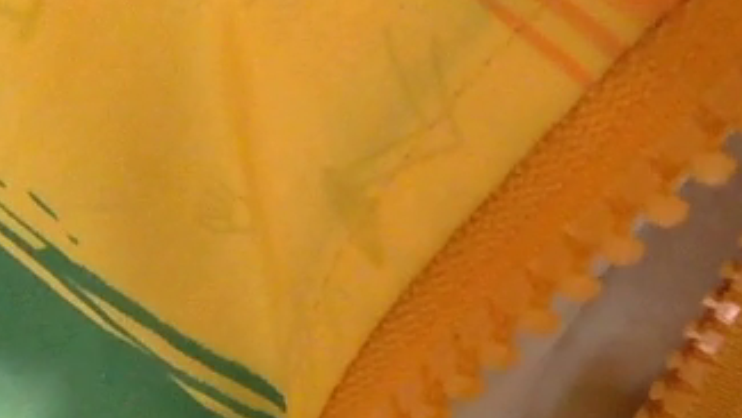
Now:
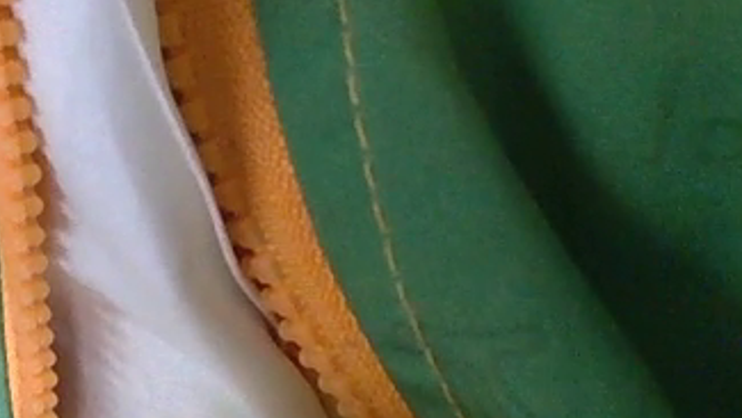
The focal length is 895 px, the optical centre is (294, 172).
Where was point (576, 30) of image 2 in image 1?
out of view
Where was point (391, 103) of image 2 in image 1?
out of view
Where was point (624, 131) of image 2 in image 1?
out of view
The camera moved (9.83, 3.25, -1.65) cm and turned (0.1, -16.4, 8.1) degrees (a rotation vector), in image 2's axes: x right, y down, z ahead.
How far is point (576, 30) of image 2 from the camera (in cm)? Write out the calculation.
Same point in image 1: out of view, so can't triangulate
Estimated depth ≈ 6.3 cm
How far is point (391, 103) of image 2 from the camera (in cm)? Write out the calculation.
Same point in image 1: out of view, so can't triangulate
Estimated depth ≈ 7.0 cm
